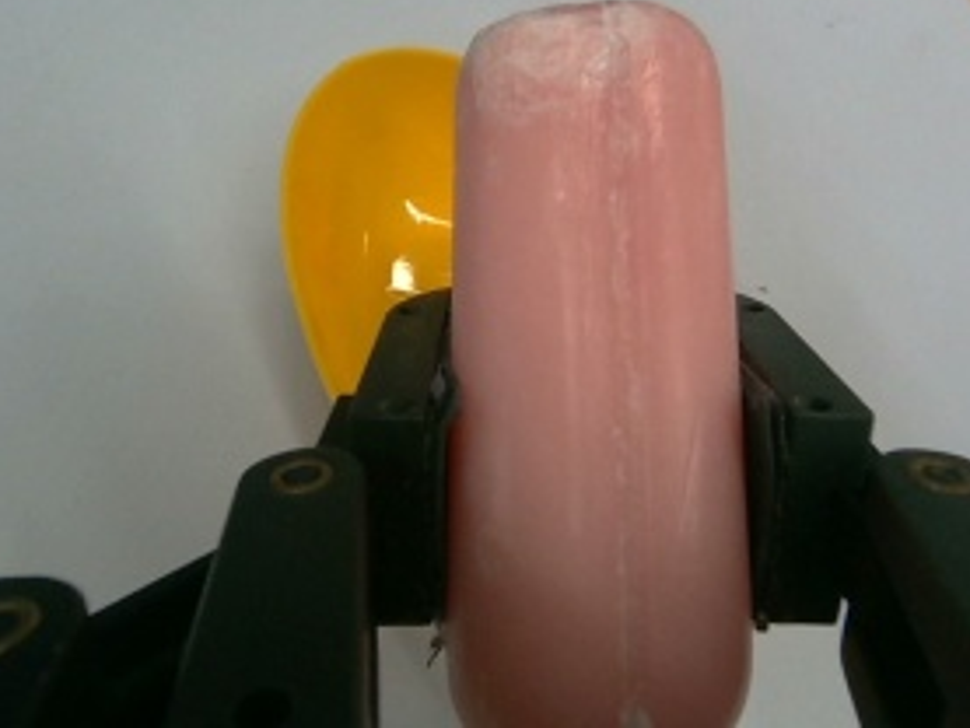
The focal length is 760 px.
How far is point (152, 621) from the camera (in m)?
0.065
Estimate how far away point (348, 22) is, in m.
0.231
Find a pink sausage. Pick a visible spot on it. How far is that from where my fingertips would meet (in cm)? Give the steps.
Where the fingertips would meet: at (570, 351), depth ≈ 11.2 cm
Pink sausage: at (597, 621), depth ≈ 7.2 cm
Forward = object depth − fingertip depth = 7.2 − 11.2 = -4.0 cm
Right of the fingertips ≈ -0.1 cm
Down from the fingertips ≈ 2.3 cm
Straight-line distance = √(forward² + right² + down²) = √((-4.0)² + (-0.1)² + 2.3²) = 4.6 cm
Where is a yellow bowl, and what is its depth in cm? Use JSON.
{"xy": [369, 159], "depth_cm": 16.8}
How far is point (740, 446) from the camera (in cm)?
7.9
